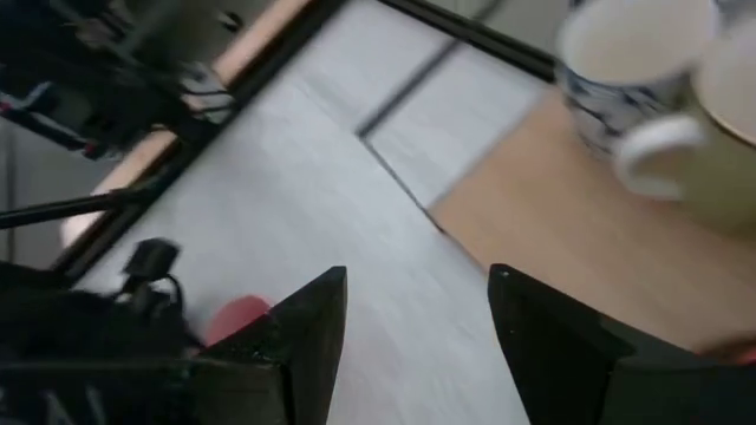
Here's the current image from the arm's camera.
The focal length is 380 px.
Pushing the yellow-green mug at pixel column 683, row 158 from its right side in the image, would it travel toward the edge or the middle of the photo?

the middle

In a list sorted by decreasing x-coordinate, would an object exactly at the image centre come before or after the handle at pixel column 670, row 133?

after

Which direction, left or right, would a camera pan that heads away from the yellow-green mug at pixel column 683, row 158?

left

